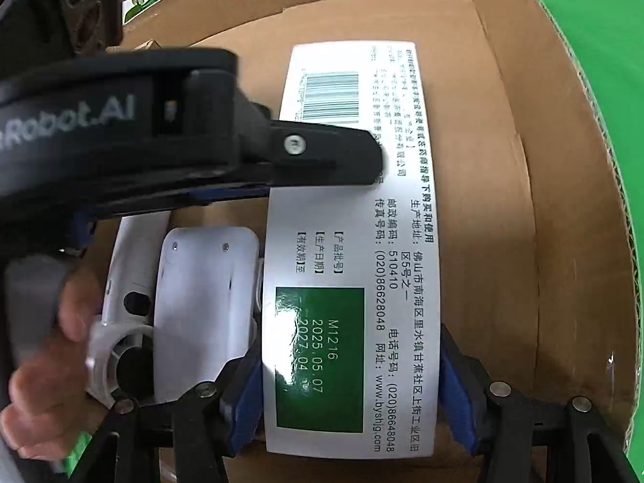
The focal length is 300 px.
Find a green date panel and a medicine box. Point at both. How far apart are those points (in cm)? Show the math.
Green date panel: pixel (320, 358), depth ~ 8.9 cm
Medicine box: pixel (351, 232), depth ~ 9.5 cm
Difference across the image ~ 4.1 cm
Depth difference = 9.5 - 8.9 = 0.6 cm
Straight-line distance = sqrt(difference across the image**2 + depth difference**2) = sqrt(4.1**2 + 0.6**2) = 4.1 cm
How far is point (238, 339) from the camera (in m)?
0.112
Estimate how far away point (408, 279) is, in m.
0.092
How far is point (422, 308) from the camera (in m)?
0.090
